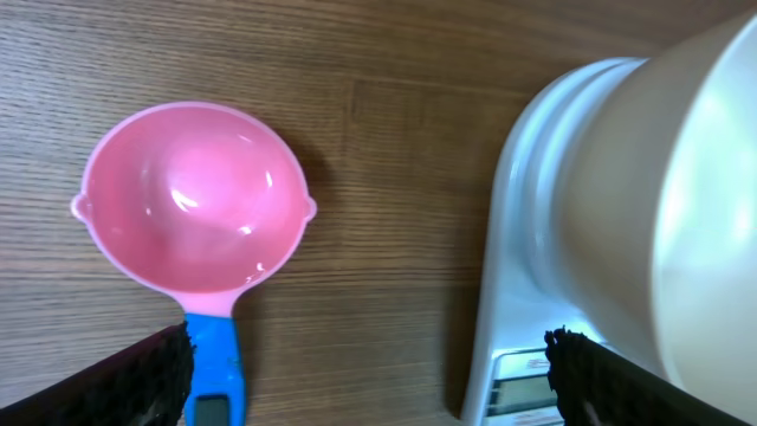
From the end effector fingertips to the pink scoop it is 10.9 cm.
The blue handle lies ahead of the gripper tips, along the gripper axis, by 4.4 cm.
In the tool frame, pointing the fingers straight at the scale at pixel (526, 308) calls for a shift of 7.9 cm to the right and 6.3 cm down.
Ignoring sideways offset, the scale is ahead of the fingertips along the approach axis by 9.1 cm.
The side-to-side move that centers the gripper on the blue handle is 6.7 cm to the left.
